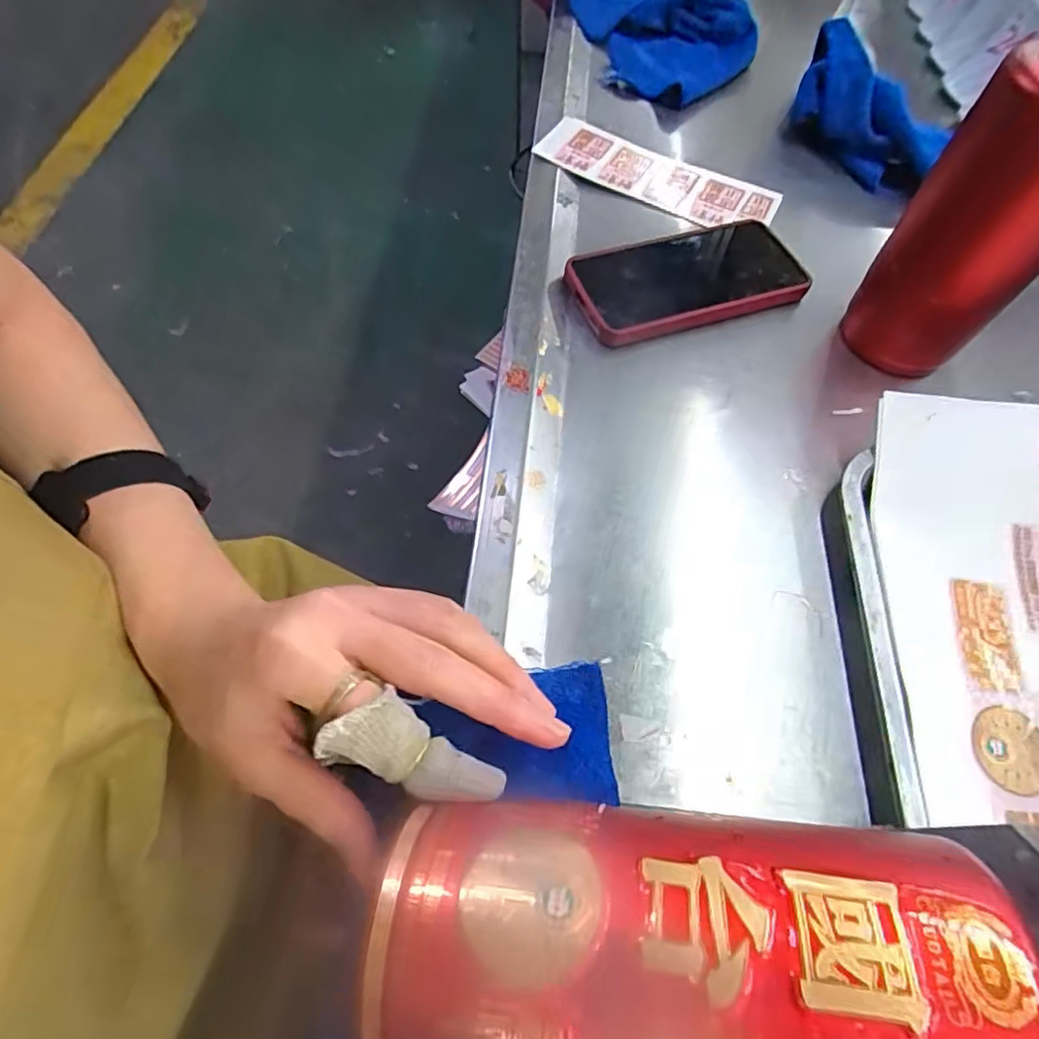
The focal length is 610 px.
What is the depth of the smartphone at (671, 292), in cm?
43.9
